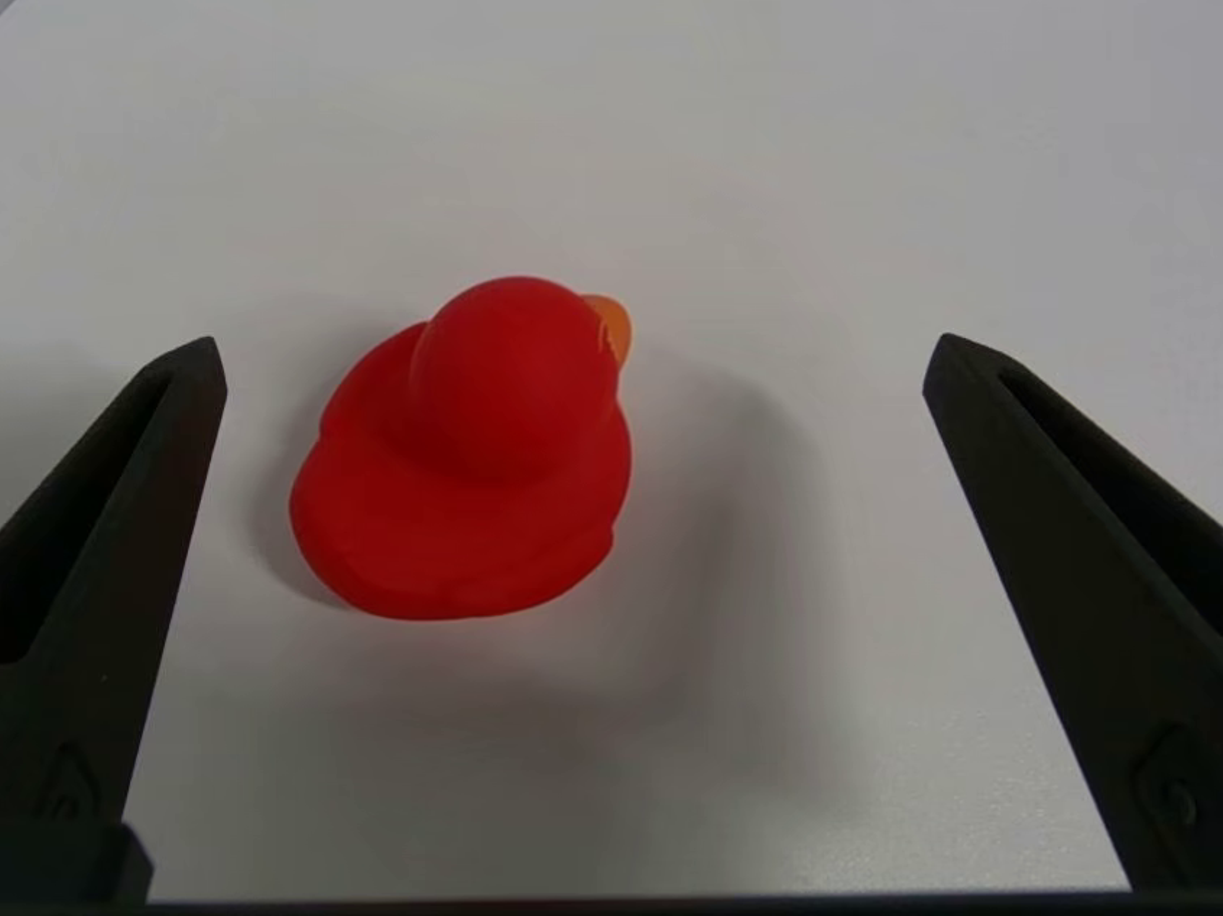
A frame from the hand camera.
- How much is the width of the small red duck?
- roughly 4.5 centimeters
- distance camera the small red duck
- roughly 12.8 centimeters
